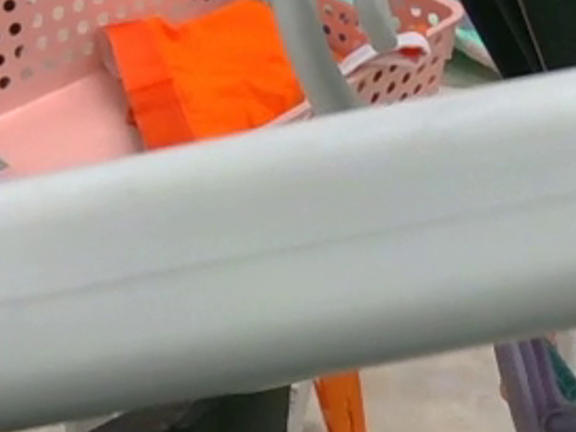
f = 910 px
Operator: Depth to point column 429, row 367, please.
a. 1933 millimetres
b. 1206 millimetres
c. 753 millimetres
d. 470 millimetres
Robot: d
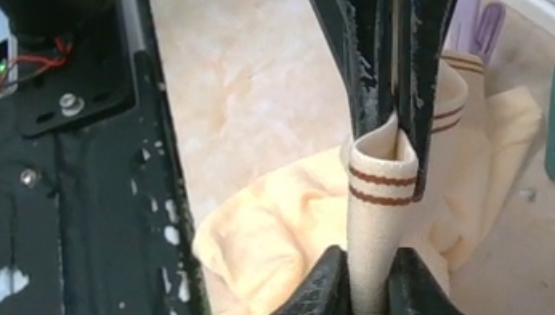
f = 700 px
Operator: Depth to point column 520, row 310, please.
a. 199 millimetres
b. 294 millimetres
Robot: b
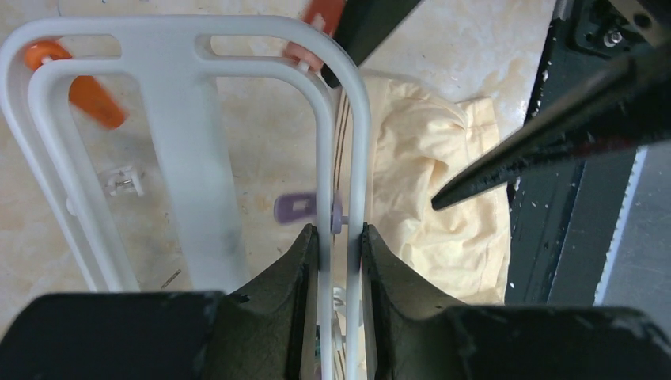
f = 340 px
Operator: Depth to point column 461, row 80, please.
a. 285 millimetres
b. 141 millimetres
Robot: a
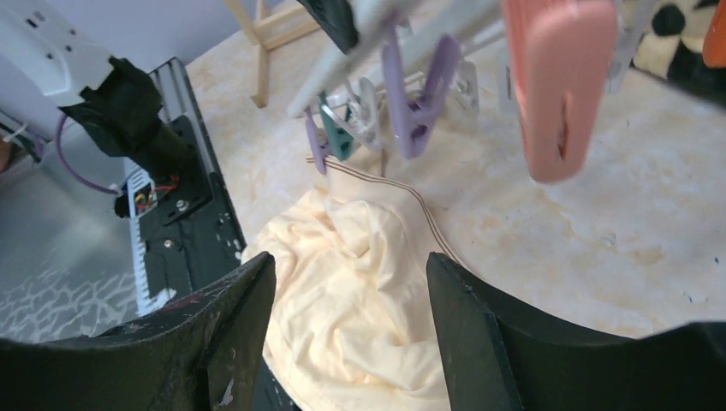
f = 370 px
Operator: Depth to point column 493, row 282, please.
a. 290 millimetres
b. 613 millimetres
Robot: a
